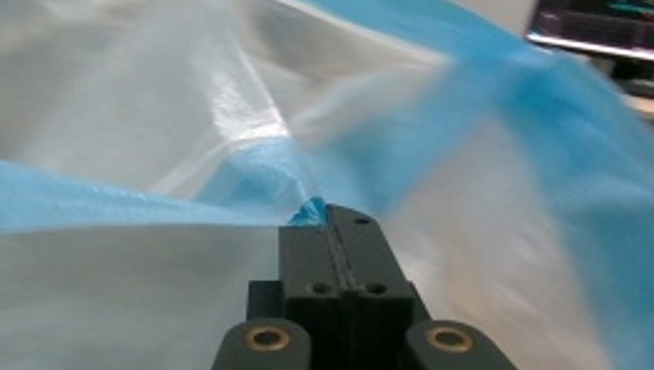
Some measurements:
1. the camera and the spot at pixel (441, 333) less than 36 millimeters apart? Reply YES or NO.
NO
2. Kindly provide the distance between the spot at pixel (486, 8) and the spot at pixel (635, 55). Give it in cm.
roughly 44.1 centimeters
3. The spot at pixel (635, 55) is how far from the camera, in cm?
Roughly 166.4 centimeters from the viewpoint.
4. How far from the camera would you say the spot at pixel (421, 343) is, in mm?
70 millimeters, roughly.
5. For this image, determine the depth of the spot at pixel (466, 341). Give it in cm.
It's 7.2 centimeters away.
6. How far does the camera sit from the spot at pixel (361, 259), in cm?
9.1 centimeters, roughly.
